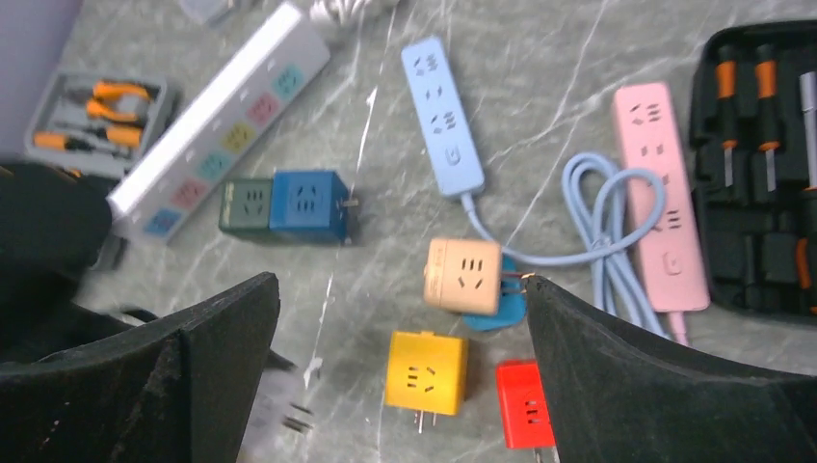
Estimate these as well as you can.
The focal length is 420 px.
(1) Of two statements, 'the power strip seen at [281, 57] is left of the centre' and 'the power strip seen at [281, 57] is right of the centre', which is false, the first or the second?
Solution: The second.
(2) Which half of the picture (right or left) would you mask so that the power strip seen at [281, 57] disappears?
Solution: Left.
